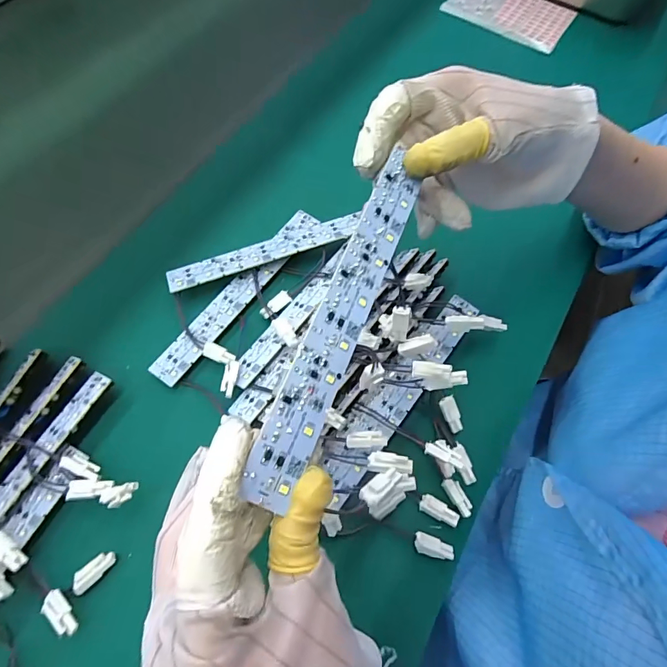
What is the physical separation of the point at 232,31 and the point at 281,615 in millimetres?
690

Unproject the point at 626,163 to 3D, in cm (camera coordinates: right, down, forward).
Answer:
(20.3, -11.8, 29.1)

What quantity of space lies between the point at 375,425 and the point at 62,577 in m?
0.221

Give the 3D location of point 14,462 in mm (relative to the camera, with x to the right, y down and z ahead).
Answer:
(-217, 88, 285)

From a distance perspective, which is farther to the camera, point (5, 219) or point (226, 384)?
point (5, 219)

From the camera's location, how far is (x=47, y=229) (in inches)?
18.44

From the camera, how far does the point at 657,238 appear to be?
33.3 centimetres

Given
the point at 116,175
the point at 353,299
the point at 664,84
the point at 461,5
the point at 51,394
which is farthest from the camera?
the point at 664,84

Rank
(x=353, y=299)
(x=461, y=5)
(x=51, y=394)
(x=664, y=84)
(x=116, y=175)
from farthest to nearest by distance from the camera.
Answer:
(x=664, y=84), (x=461, y=5), (x=116, y=175), (x=51, y=394), (x=353, y=299)

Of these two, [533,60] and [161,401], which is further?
[533,60]

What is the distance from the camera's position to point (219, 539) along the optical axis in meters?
0.137

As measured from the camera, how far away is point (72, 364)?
305 millimetres

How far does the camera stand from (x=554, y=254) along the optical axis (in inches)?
15.17

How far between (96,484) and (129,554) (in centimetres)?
5.2

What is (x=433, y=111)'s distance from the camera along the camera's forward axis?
23.7 centimetres

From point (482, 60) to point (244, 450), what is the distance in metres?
0.635

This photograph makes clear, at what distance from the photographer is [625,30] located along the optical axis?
1.934 feet

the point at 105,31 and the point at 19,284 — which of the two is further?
the point at 105,31

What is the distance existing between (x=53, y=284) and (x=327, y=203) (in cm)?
32.9

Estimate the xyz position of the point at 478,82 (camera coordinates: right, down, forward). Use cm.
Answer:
(7.9, -13.6, 22.8)

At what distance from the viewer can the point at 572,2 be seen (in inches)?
22.57

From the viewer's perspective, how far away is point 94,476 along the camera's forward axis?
27.3 centimetres

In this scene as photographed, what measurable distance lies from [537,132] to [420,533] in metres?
0.251
